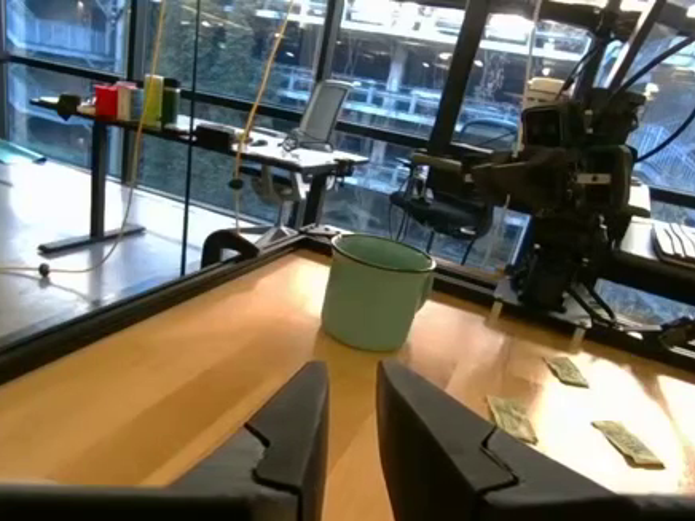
I'm about to grab the cup at column 380, row 271. How wide is it? Answer: Approximately 104 mm.
What's the range from the camera to the cup at column 380, row 271? Answer: Approximately 501 mm.
